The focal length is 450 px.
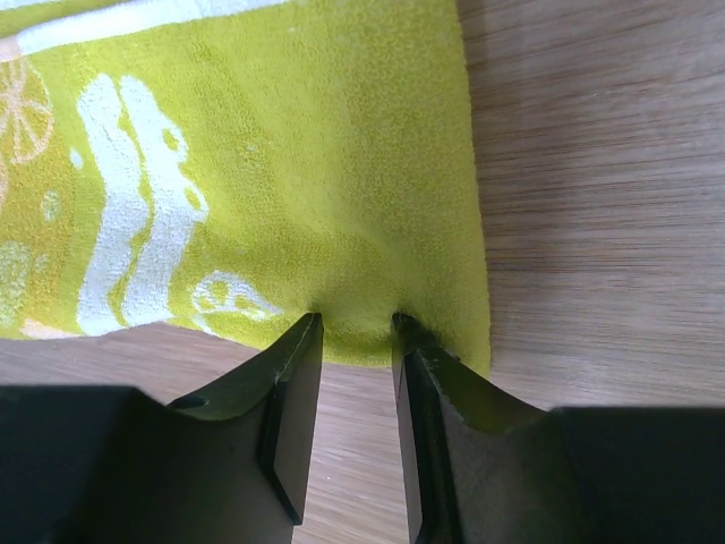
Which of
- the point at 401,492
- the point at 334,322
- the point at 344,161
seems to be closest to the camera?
the point at 344,161

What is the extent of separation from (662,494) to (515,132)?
0.092 meters

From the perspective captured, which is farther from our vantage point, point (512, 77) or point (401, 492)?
point (401, 492)

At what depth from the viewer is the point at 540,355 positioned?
13.3 cm

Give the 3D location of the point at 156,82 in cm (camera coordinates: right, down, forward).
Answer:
(-6.4, -5.8, 13.6)

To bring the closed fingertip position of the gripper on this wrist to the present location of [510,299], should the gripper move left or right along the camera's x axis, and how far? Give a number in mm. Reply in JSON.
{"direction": "right", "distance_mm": 45}

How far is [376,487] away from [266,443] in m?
0.162

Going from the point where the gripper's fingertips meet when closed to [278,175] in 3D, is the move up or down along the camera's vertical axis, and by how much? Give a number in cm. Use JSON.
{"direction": "up", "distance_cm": 4.7}

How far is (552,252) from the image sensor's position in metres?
0.116

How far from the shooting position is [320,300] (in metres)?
0.146

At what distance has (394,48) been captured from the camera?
0.103m

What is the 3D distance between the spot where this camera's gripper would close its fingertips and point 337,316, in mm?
7

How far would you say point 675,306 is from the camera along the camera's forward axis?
0.109m

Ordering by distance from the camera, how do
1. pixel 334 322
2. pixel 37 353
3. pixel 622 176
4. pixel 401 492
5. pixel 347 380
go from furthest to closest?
pixel 37 353
pixel 401 492
pixel 347 380
pixel 334 322
pixel 622 176

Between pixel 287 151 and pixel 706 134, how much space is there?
99 millimetres

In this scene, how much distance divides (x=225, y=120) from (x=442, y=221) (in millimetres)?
70

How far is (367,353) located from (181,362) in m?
0.133

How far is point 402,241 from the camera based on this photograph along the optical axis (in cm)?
12.5

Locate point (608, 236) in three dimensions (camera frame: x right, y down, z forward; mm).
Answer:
(60, -9, 108)

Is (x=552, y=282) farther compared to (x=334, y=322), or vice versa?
(x=334, y=322)

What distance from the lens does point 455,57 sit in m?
0.102

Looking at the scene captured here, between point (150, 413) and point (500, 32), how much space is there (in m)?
0.101

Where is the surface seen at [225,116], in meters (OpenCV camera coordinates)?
(-0.041, -0.046, 0.130)

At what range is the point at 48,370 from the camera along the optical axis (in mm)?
346

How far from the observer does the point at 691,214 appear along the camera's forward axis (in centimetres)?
9.8

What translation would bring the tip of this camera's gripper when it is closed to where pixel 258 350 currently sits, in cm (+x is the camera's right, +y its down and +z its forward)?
(-4.5, 1.8, 5.0)

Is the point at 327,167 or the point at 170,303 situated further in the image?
the point at 170,303
